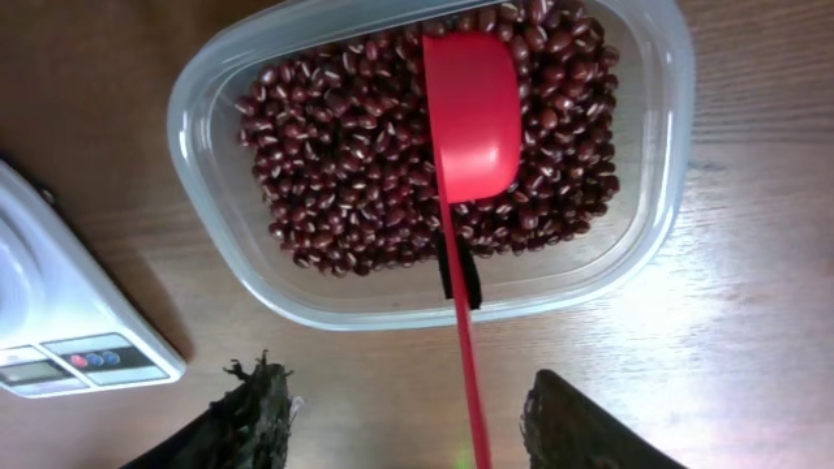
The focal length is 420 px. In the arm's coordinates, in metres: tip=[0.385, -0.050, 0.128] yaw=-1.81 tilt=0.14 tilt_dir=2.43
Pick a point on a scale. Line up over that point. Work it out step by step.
Scale: pixel (82, 345)
Going straight down, the gripper lands at: (427, 210)
Error right in the picture ≈ -0.233 m
Error up in the picture ≈ -0.134 m
Picture right, in the arm's axes = (cos(yaw), sin(yaw)) = (cos(-1.81), sin(-1.81)) = (-0.237, -0.972)
Picture up, in the arm's axes = (-sin(yaw), cos(yaw)) = (0.972, -0.237)
Move = error right × picture right + error up × picture up = -0.233 × (-0.237, -0.972) + (-0.134) × (0.972, -0.237) = (-0.075, 0.258) m
Goal = tip + move = (0.385, -0.050) + (-0.075, 0.258) = (0.310, 0.208) m
Distance to move = √((-0.075)² + 0.258²) = 0.269 m
Lined up before the move (within 0.02 m)? 0.269 ≥ 0.02, so no
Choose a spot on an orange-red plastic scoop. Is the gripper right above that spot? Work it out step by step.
Orange-red plastic scoop: pixel (471, 71)
Going straight down, the gripper lands at: (427, 210)
Error right in the picture ≈ 0.012 m
Error up in the picture ≈ 0.054 m
Picture right, in the arm's axes = (cos(yaw), sin(yaw)) = (cos(-1.81), sin(-1.81)) = (-0.237, -0.972)
Picture up, in the arm's axes = (-sin(yaw), cos(yaw)) = (0.972, -0.237)
Move = error right × picture right + error up × picture up = 0.012 × (-0.237, -0.972) + 0.054 × (0.972, -0.237) = (0.050, -0.024) m
Goal = tip + move = (0.385, -0.050) + (0.050, -0.024) = (0.435, -0.074) m
Distance to move = √(0.050² + (-0.024)²) = 0.055 m
Lined up (within 0.02 m)? 0.055 ≥ 0.02, so no
